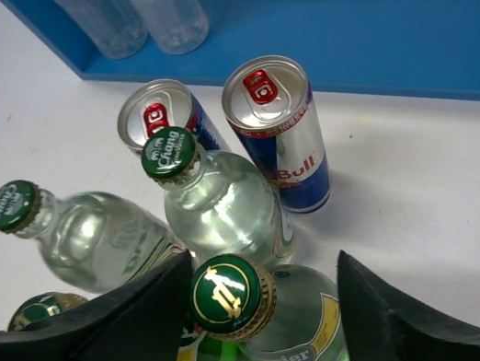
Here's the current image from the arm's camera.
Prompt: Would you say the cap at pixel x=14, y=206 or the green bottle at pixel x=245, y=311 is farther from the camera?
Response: the cap

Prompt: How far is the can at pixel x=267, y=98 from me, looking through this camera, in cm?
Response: ~20.4 cm

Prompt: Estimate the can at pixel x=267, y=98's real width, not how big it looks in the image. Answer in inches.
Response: ~1.9 in

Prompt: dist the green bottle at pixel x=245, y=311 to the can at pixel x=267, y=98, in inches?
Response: ~5.1 in

